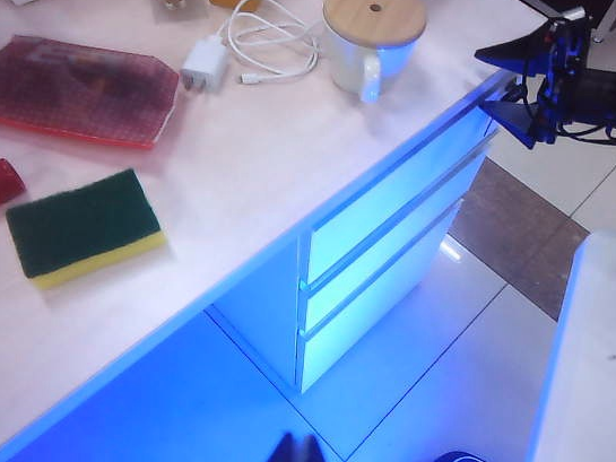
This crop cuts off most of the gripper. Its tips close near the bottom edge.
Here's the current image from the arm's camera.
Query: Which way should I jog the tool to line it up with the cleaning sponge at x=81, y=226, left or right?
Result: left
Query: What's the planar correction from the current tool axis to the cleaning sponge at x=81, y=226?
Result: left 207 millimeters; down 112 millimeters
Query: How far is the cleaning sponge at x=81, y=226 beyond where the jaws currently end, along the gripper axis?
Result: 296 millimeters
